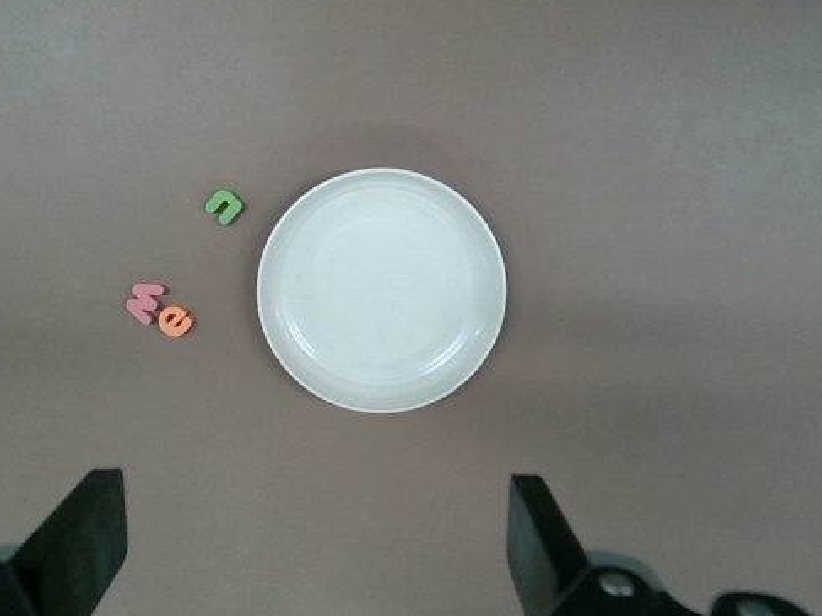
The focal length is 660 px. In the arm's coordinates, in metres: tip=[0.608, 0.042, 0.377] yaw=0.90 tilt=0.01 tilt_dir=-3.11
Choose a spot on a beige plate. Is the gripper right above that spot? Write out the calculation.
Beige plate: pixel (382, 289)
Spot straight below the gripper: (350, 274)
Offset right in the image ≈ 0.026 m
Offset up in the image ≈ -0.012 m
Image right, in the arm's axes = (cos(yaw), sin(yaw)) = (cos(0.90), sin(0.90)) = (0.622, 0.783)
Image up, in the arm's axes = (-sin(yaw), cos(yaw)) = (-0.783, 0.622)
Move = offset right × image right + offset up × image up = 0.026 × (0.622, 0.783) + (-0.012) × (-0.783, 0.622) = (0.026, 0.013) m
Goal = tip + move = (0.608, 0.042) + (0.026, 0.013) = (0.634, 0.055) m
Length of the move = √(0.026² + 0.013²) = 0.029 m
Lined up (within 0.02 m)? 0.029 ≥ 0.02, so no
